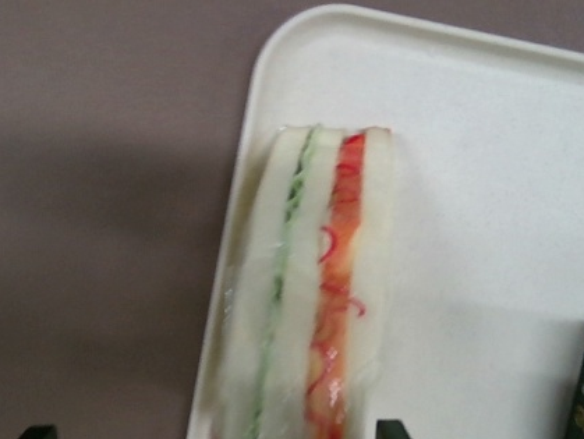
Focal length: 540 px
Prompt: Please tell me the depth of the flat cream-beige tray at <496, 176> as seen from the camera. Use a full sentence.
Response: The flat cream-beige tray at <496, 176> lies at roughly 24.2 cm from the camera.

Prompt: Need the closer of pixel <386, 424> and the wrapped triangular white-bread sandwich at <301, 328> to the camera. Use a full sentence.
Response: Looking at pixel <386, 424> and the wrapped triangular white-bread sandwich at <301, 328>, the camera sits closer to pixel <386, 424>.

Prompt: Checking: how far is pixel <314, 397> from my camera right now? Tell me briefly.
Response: The distance between the lens and pixel <314, 397> is 16.7 cm.

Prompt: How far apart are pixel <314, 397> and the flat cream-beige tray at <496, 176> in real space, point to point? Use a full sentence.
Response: A string stretched from pixel <314, 397> to the flat cream-beige tray at <496, 176> would measure 13.5 cm.

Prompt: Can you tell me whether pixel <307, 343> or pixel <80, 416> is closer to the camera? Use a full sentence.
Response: Pixel <307, 343> and pixel <80, 416> differ in depth, and the closer of them is pixel <307, 343>.

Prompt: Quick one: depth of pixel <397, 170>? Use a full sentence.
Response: Relative to the camera, pixel <397, 170> sits at a depth of 24.3 cm.

